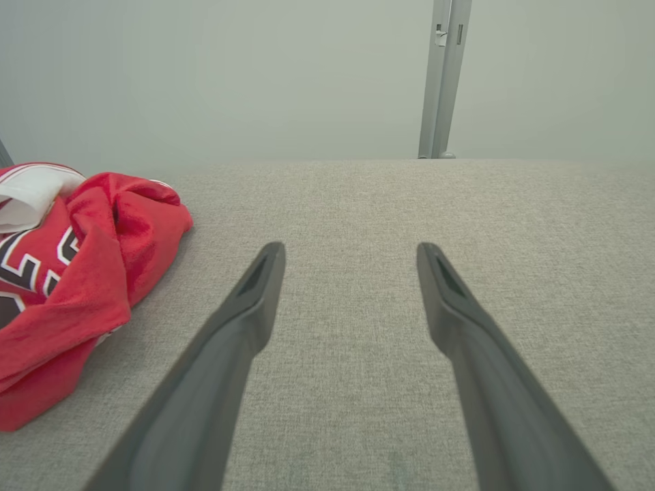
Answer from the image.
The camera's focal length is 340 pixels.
- Looking at this photo, would you say the point at column 504, row 314 is nearer to the camera than the point at column 441, row 194? (Y/N)
- Y
- How far is the point at column 415, row 54 from me, looking through this camera? Answer in a sentence.
- The point at column 415, row 54 has a depth from the camera of 62.4 centimeters.
- camera-to-point at column 200, row 224 minus camera-to-point at column 0, row 201? Answer in a sentence.
- The front-to-back separation from the point at column 0, row 201 back to the point at column 200, row 224 is 14.2 centimeters.
